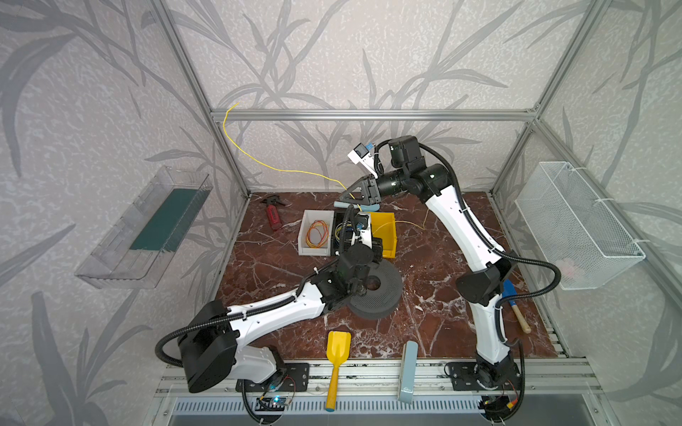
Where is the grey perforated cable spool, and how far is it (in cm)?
(388, 295), 84.7 cm
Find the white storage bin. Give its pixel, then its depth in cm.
(316, 232), 101.5 cm
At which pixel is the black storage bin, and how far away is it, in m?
(338, 217), 1.043 m
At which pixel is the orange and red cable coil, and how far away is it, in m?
(317, 235), 1.013 m
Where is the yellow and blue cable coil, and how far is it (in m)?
(349, 230), 1.081 m
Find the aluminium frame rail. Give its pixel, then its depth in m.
(519, 116), 0.972 m
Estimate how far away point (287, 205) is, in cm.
119.1
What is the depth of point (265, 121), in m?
1.01
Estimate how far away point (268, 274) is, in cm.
96.7
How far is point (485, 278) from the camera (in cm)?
50.3
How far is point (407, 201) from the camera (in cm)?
121.0
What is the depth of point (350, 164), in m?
1.17
